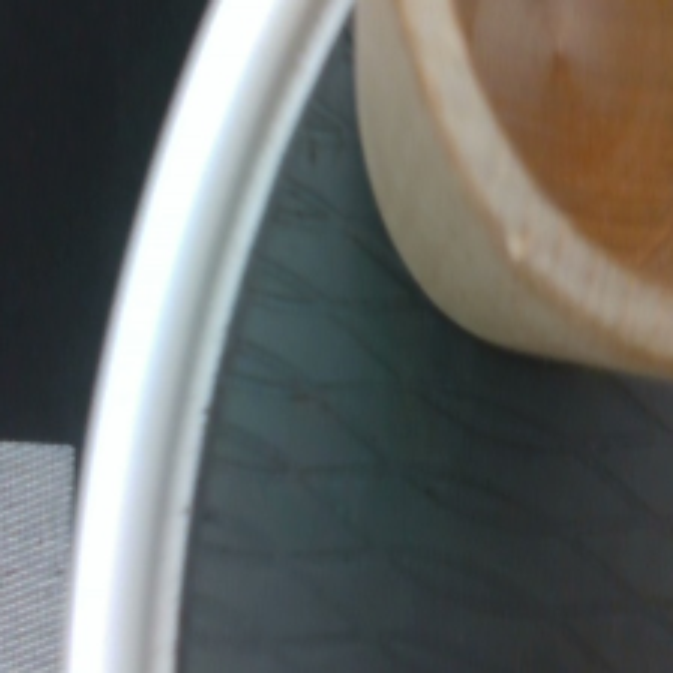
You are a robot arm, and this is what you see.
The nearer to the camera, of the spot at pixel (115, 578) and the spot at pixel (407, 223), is the spot at pixel (407, 223).
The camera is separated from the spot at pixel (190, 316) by 12.0 cm.
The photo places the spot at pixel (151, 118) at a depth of 31.1 cm.
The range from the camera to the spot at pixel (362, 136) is 11.3 cm.
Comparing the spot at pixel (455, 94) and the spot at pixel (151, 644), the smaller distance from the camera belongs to the spot at pixel (455, 94).
